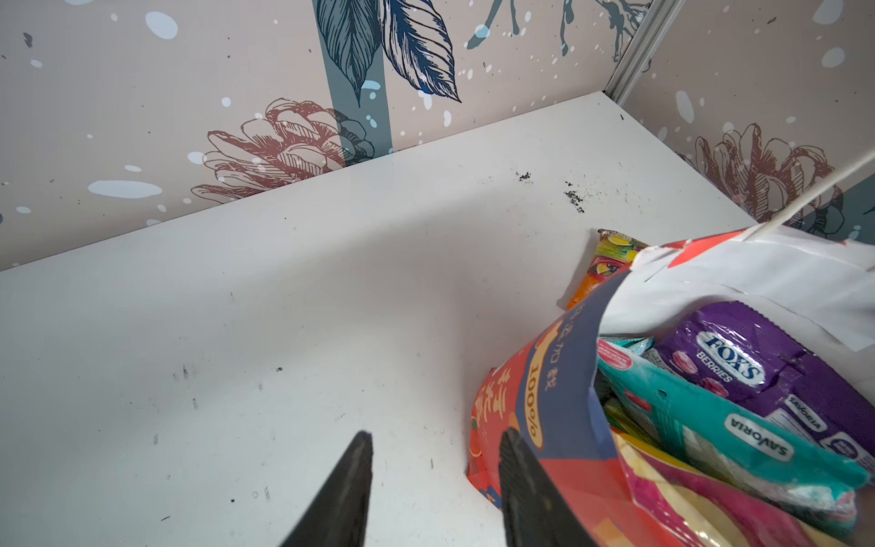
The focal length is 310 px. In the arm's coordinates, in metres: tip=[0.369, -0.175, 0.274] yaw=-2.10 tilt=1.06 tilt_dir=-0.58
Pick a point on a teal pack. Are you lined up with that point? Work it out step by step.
Teal pack: at (710, 416)
Spot straight below the gripper: (410, 474)
Offset right in the image ≈ 0.152 m
Offset up in the image ≈ 0.018 m
Image right, in the arm's axes = (cos(yaw), sin(yaw)) = (cos(-2.10), sin(-2.10)) = (-0.505, -0.863)
Image up, in the arm's axes = (-sin(yaw), cos(yaw)) = (0.863, -0.505)
Move = offset right × image right + offset up × image up = 0.152 × (-0.505, -0.863) + 0.018 × (0.863, -0.505) = (-0.061, -0.140) m
Target = tip + move = (0.369, -0.175) + (-0.061, -0.140) = (0.308, -0.315) m
Length of the move = √((-0.061)² + (-0.140)²) = 0.153 m
Lined up (within 0.02 m)? 0.153 ≥ 0.02, so no
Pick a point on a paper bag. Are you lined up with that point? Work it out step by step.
Paper bag: at (558, 426)
Spot straight below the gripper: (410, 474)
Offset right in the image ≈ 0.052 m
Offset up in the image ≈ 0.008 m
Image right, in the arm's axes = (cos(yaw), sin(yaw)) = (cos(-2.10), sin(-2.10)) = (-0.505, -0.863)
Image up, in the arm's axes = (-sin(yaw), cos(yaw)) = (0.863, -0.505)
Move = offset right × image right + offset up × image up = 0.052 × (-0.505, -0.863) + 0.008 × (0.863, -0.505) = (-0.019, -0.049) m
Target = tip + move = (0.369, -0.175) + (-0.019, -0.049) = (0.350, -0.224) m
Length of the move = √((-0.019)² + (-0.049)²) = 0.053 m
Lined up (within 0.02 m)? 0.053 ≥ 0.02, so no
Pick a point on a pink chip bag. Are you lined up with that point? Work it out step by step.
Pink chip bag: at (710, 512)
Spot straight below the gripper: (410, 474)
Offset right in the image ≈ 0.127 m
Offset up in the image ≈ -0.019 m
Image right, in the arm's axes = (cos(yaw), sin(yaw)) = (cos(-2.10), sin(-2.10)) = (-0.505, -0.863)
Image up, in the arm's axes = (-sin(yaw), cos(yaw)) = (0.863, -0.505)
Move = offset right × image right + offset up × image up = 0.127 × (-0.505, -0.863) + (-0.019) × (0.863, -0.505) = (-0.081, -0.100) m
Target = tip + move = (0.369, -0.175) + (-0.081, -0.100) = (0.288, -0.275) m
Length of the move = √((-0.081)² + (-0.100)²) = 0.129 m
Lined up (within 0.02 m)? 0.129 ≥ 0.02, so no
